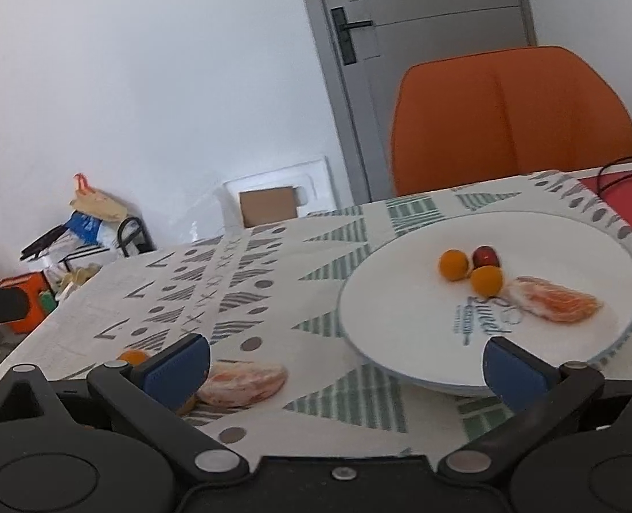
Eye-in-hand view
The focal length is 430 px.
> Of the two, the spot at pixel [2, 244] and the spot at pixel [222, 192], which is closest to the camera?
The spot at pixel [222, 192]
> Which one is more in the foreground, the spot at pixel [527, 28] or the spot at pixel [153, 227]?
The spot at pixel [527, 28]
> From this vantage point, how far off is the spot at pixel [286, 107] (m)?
1.64 meters
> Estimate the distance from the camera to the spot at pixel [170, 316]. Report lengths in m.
0.41 meters
